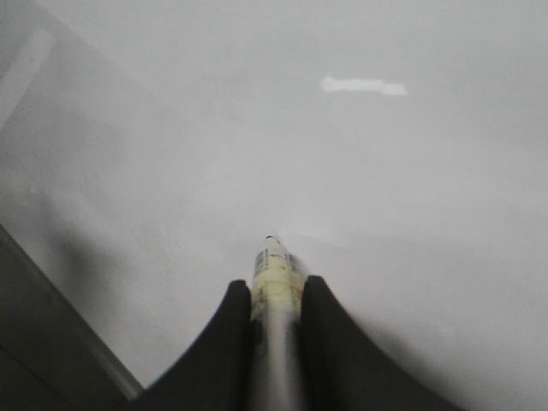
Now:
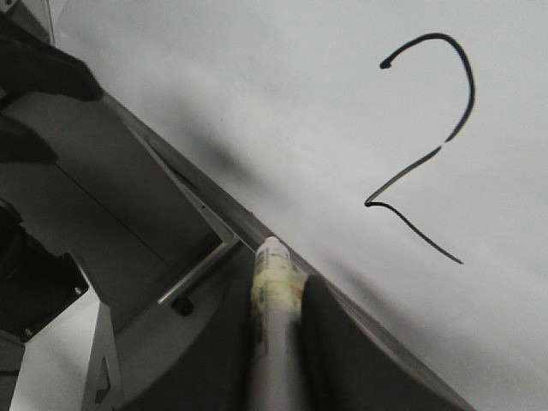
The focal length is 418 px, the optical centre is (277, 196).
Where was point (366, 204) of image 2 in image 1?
hidden
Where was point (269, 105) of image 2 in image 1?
[157, 273]
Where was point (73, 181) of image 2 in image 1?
out of view
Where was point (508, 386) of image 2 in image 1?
out of view
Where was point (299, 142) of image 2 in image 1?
[187, 315]
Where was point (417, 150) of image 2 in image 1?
hidden
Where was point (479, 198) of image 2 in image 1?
hidden
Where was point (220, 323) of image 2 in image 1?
on the gripper
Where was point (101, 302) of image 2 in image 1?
out of view
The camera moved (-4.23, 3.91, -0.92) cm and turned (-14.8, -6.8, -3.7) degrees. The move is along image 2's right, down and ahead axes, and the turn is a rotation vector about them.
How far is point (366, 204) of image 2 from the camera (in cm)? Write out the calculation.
Same point in image 1: hidden, so can't triangulate
Depth ≈ 25.7 cm
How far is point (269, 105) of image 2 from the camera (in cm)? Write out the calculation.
Same point in image 1: (157, 273)
Lens distortion: small
Corrected for the turn = (157, 273) rotated by (14.8, 6.8, 3.7) degrees = (209, 157)
Parallax in x = 209 − 269 = -60 px
Pixels from centre = 209 − 277 = -68 px
Depth = (focal length × move right − pixels from centre × move ahead) / parallax = (418 × (-4.23) − (-68) × (-0.92)) / (-60) = (-1768.14 − 62.56) / (-60) = -1830.7 / (-60) = 30.5 cm
